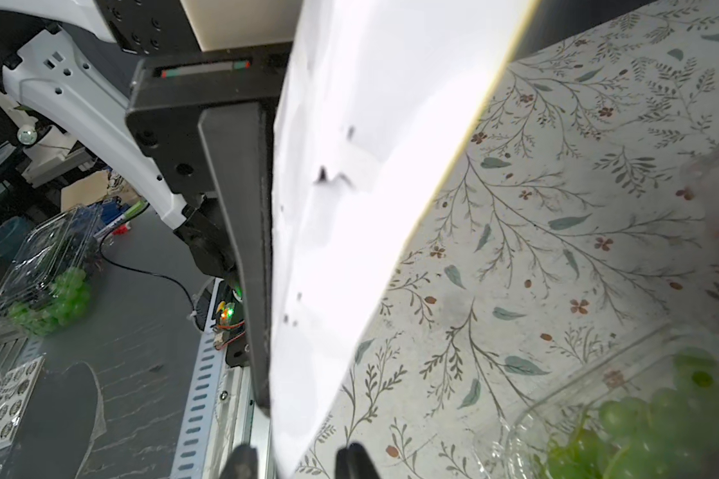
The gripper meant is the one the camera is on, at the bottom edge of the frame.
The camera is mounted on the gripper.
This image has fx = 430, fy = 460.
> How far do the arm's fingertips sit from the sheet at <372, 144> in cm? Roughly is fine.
7
